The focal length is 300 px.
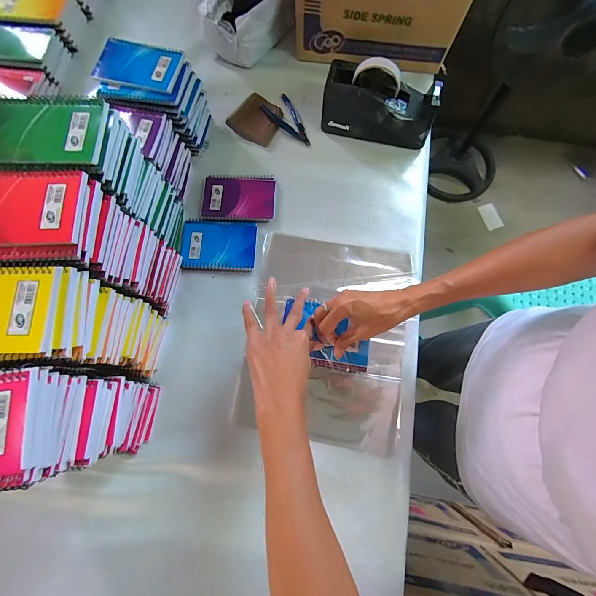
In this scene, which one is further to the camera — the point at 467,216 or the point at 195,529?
the point at 467,216

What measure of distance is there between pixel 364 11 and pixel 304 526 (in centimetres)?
77.7

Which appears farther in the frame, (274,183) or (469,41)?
(469,41)

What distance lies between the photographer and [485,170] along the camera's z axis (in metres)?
1.554

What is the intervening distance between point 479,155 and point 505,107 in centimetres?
21.9

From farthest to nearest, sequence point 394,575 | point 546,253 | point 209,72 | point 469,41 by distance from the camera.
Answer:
point 469,41
point 209,72
point 394,575
point 546,253

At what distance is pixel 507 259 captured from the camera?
336 millimetres

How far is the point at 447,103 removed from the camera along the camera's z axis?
142.9 centimetres

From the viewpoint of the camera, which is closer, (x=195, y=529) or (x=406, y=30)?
(x=195, y=529)

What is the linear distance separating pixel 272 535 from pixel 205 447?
0.235m

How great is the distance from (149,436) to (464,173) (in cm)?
175.5

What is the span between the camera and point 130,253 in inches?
15.38

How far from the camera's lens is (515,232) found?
1.495 metres

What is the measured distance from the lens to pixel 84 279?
1.040 feet

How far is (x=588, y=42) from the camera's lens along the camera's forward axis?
814 mm

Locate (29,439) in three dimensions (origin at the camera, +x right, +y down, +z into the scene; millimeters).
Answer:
(-228, 120, 253)

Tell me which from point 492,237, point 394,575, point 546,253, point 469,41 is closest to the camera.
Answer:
point 546,253

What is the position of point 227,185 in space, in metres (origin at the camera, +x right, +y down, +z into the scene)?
(-0.132, -0.211, 0.559)

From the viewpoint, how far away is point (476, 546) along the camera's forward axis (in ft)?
2.447

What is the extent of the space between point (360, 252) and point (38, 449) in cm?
48.2

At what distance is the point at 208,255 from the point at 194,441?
0.988 ft

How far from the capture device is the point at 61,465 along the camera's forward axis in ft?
0.967

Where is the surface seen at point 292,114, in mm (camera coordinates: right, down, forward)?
(-11, -371, 604)
